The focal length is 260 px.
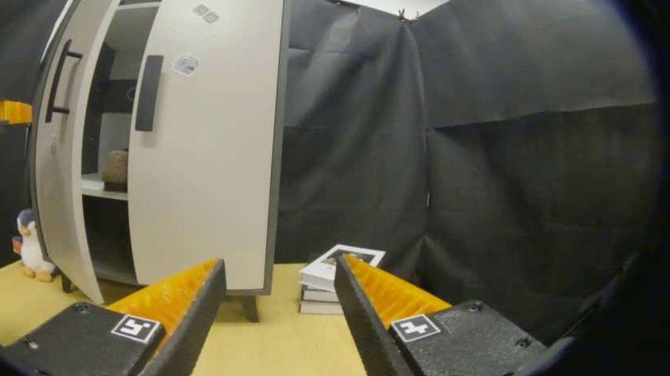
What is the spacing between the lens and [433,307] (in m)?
0.10

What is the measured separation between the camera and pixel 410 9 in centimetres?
110.9

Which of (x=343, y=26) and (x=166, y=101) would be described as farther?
(x=343, y=26)

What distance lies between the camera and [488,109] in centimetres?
85.6

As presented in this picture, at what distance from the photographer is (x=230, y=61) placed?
1.215ft

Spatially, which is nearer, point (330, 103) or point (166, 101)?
point (166, 101)

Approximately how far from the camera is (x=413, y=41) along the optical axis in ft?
3.62

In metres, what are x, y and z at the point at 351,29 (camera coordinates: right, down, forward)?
(0.127, -0.844, 1.019)

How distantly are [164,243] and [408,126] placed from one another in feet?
3.53

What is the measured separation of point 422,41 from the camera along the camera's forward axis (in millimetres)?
1067

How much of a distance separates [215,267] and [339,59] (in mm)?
1124

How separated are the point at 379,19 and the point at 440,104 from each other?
1.946ft

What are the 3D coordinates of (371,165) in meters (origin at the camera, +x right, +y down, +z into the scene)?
(0.158, -0.108, 1.106)

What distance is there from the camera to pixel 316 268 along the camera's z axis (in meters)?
0.63

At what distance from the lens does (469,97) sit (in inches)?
36.26

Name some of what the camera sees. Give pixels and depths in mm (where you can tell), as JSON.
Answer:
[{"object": "shoe cabinet", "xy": [210, 105], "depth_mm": 370}, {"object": "wooden floor", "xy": [274, 372]}, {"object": "white shelf", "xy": [96, 188], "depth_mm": 323}, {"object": "toy penguin", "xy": [30, 249]}]

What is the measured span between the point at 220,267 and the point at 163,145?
0.33 meters

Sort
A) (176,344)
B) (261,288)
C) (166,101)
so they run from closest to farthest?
(176,344) < (166,101) < (261,288)
